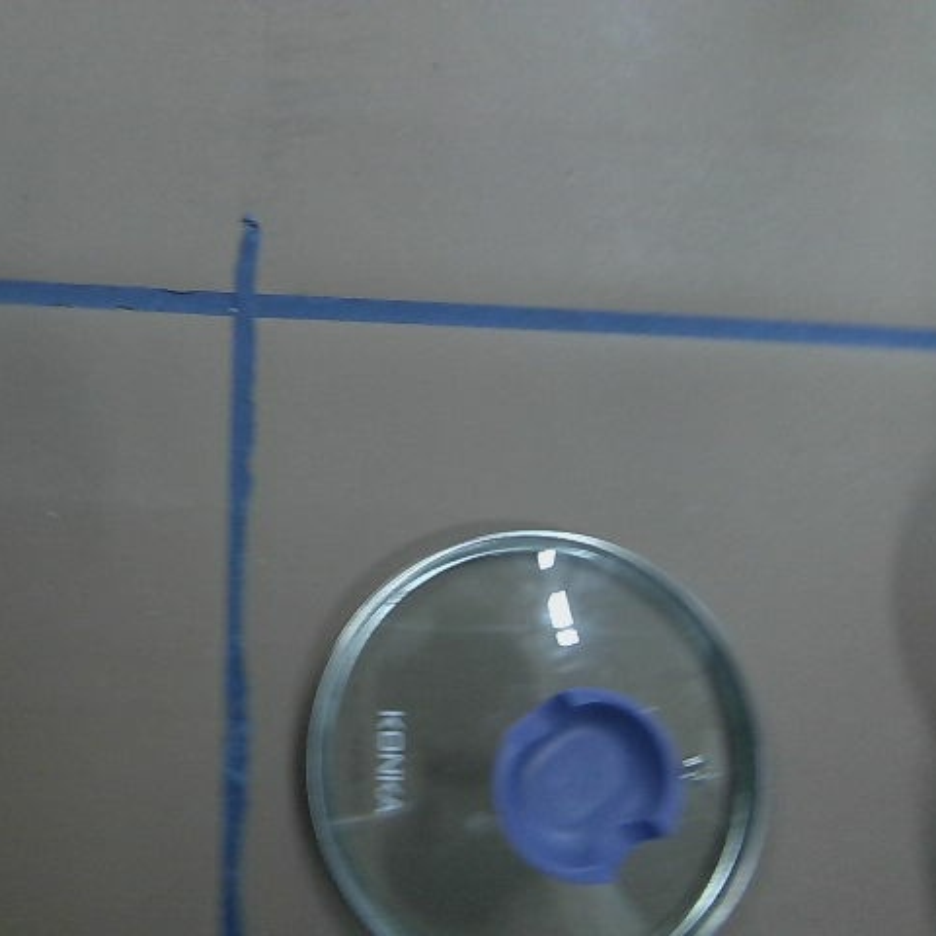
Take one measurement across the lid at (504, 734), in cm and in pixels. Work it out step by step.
True size ≈ 17.3 cm
Edge pixels: (311, 734), (753, 734)
Apparent size = 753 − 311 = 442 px
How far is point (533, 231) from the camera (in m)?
0.380
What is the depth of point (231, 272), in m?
0.366
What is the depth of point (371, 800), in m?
0.337
